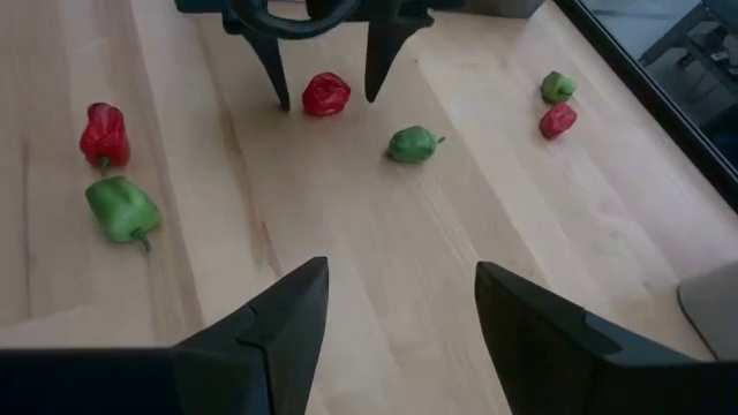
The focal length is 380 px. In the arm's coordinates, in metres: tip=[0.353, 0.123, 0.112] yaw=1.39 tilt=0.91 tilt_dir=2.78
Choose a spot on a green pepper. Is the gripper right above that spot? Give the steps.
Green pepper: at (123, 209)
Going straight down, the gripper lands at: (339, 351)
Error right in the image ≈ -0.122 m
Error up in the image ≈ 0.060 m
Image right, in the arm's axes = (cos(yaw), sin(yaw)) = (cos(1.39), sin(1.39)) = (0.180, 0.984)
Image up, in the arm's axes = (-sin(yaw), cos(yaw)) = (-0.984, 0.180)
Move = error right * image right + error up * image up = -0.122 * (0.180, 0.984) + 0.060 * (-0.984, 0.180) = (-0.081, -0.109) m
New position = tip + move = (0.353, 0.123) + (-0.081, -0.109) = (0.272, 0.014) m
Distance to move = sqrt((-0.081)^2 + (-0.109)^2) = 0.136 m
Lined up (within 0.02 m)? 0.136 >= 0.02, so no
